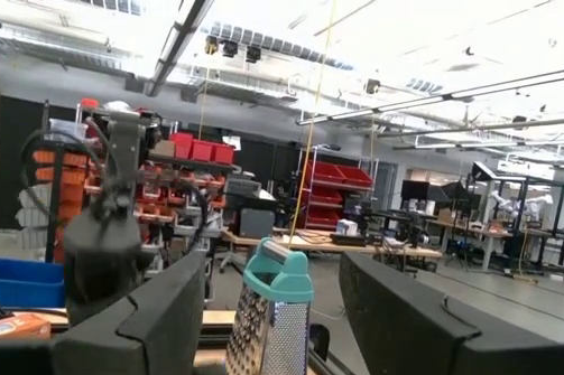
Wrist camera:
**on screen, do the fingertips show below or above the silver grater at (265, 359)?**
above

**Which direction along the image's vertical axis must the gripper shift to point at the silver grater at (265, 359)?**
down

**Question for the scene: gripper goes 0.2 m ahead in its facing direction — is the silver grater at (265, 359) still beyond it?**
yes

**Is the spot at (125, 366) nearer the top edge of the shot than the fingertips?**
no

